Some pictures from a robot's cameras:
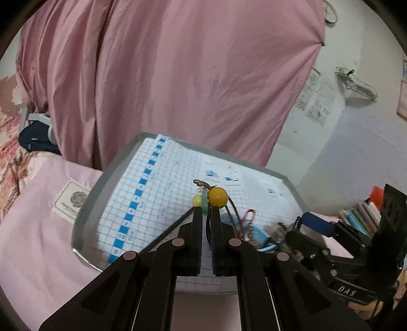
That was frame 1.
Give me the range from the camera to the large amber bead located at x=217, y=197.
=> 12.2 cm
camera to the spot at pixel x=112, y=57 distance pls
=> 39.0 cm
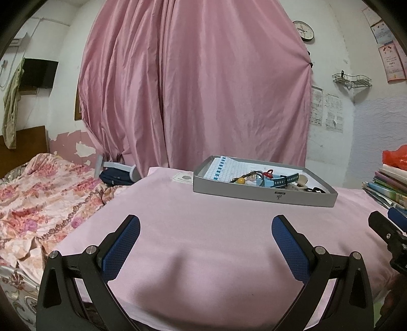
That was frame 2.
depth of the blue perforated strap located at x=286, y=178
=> 31.5 cm
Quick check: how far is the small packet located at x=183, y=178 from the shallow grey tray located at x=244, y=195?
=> 16.6 cm
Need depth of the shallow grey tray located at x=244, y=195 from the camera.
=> 30.3 cm
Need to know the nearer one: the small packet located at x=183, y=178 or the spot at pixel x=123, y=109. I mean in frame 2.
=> The small packet located at x=183, y=178
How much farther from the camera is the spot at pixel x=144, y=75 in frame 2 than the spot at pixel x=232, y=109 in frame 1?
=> 10.6 cm
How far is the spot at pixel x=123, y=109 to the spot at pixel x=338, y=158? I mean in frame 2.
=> 152.8 cm
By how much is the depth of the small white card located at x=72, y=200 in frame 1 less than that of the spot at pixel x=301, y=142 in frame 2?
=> 68.5 cm
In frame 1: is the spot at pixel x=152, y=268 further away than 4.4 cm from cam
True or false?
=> True
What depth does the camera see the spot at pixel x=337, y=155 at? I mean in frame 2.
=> 85.3 cm
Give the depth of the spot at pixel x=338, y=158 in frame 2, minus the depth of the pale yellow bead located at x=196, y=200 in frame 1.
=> 72.7 cm
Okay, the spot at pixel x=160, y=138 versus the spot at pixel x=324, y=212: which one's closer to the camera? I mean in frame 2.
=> The spot at pixel x=324, y=212
